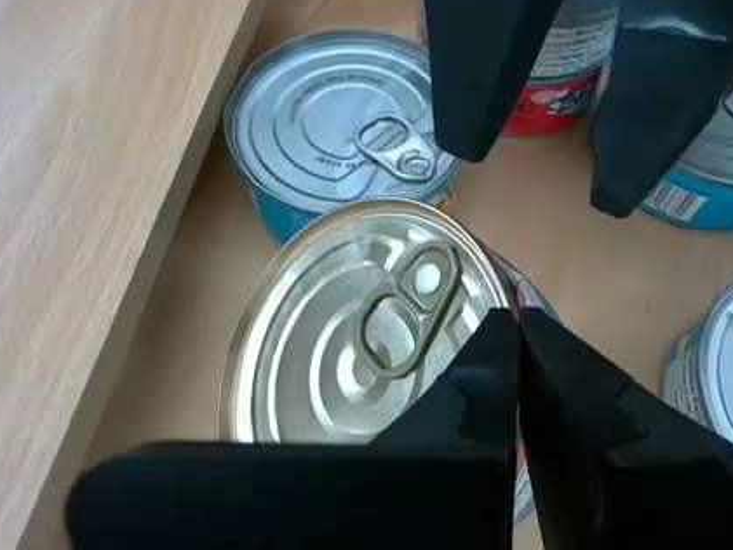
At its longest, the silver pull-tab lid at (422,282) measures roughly 33 mm.
